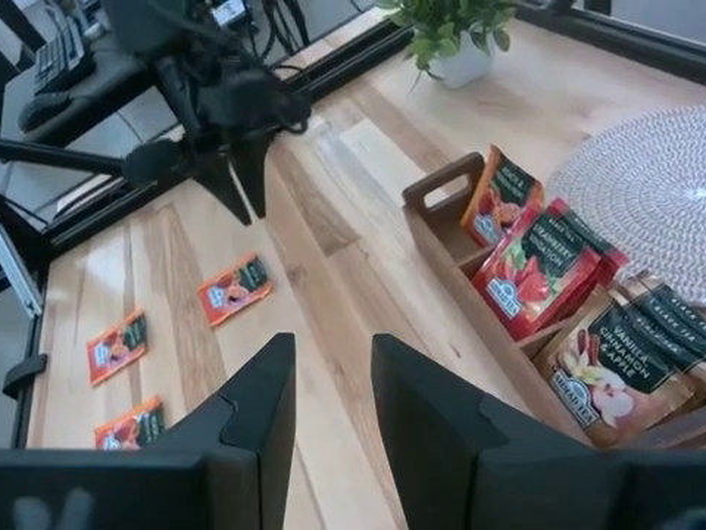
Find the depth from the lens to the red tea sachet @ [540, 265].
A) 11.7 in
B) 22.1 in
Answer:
A)
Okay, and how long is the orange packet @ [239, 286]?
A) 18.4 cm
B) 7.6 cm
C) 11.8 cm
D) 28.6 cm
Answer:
B)
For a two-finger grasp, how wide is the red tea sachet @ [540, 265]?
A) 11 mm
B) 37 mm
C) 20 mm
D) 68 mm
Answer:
D)
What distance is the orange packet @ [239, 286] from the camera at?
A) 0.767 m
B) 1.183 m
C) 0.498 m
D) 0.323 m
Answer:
C)
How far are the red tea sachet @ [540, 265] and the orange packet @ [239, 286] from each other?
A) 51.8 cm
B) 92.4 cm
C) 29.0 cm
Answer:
C)
